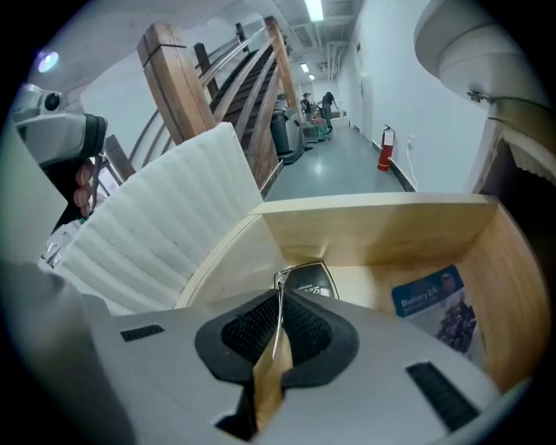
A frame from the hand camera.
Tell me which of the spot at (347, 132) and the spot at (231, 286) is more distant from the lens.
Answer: The spot at (347, 132) is deeper.
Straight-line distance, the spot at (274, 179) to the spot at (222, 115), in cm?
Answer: My estimate is 97.3cm.
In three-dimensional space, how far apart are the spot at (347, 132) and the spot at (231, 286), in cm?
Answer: Roughly 389.3cm.
